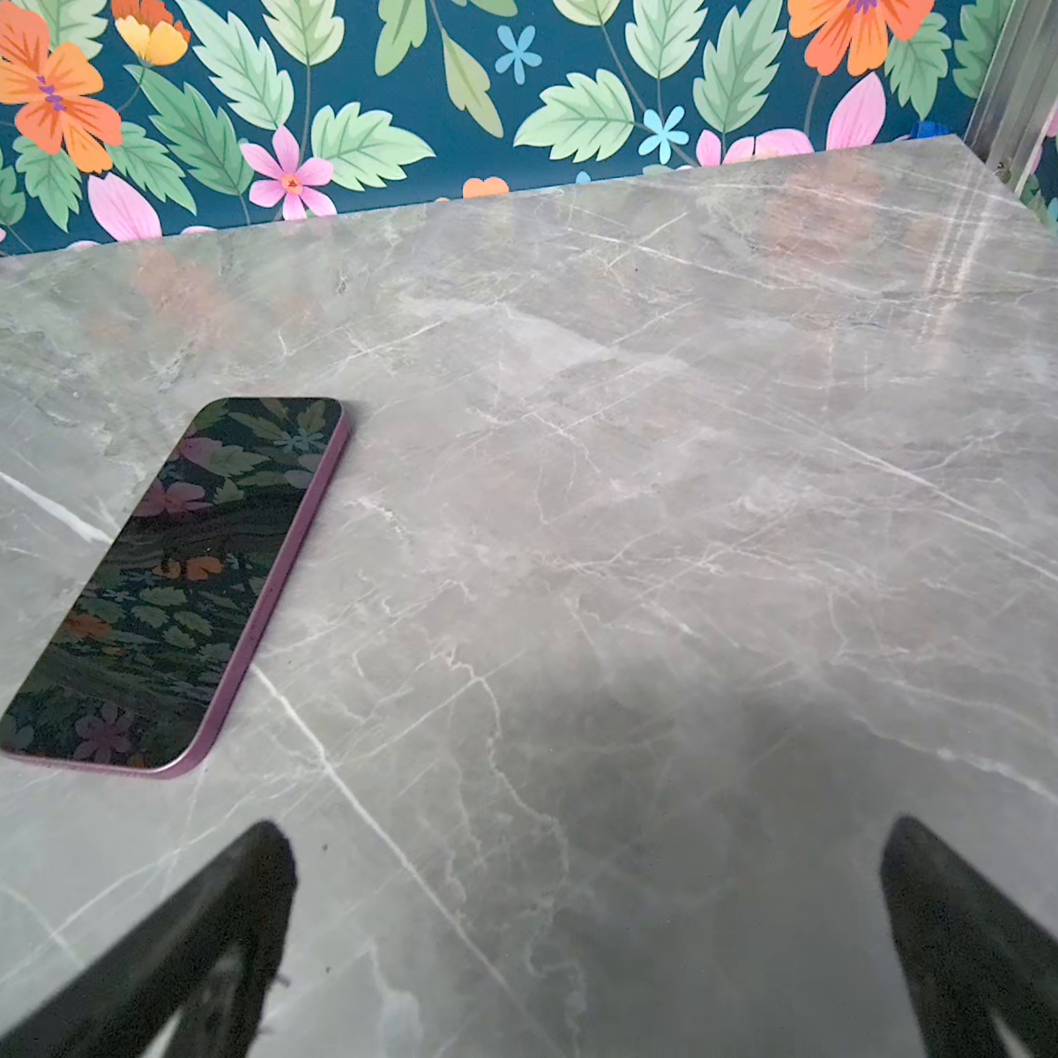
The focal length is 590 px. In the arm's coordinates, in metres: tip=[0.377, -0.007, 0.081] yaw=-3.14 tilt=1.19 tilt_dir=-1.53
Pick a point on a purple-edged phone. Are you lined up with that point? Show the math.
Purple-edged phone: pixel (190, 585)
Spot straight below the gripper: (604, 926)
Gap right in the picture ≈ -0.144 m
Gap up in the picture ≈ 0.097 m
Picture right, in the arm's axes = (cos(yaw), sin(yaw)) = (cos(-3.14), sin(-3.14)) = (-1.000, -0.002)
Picture up, in the arm's axes = (-sin(yaw), cos(yaw)) = (0.002, -1.000)
Move = gap right × picture right + gap up × picture up = -0.144 × (-1.000, -0.002) + 0.097 × (0.002, -1.000) = (0.144, -0.097) m
New position = tip + move = (0.377, -0.007) + (0.144, -0.097) = (0.521, -0.104) m
Distance to move = √(0.144² + (-0.097)²) = 0.174 m
Lined up (within 0.02 m)? 0.174 ≥ 0.02, so no
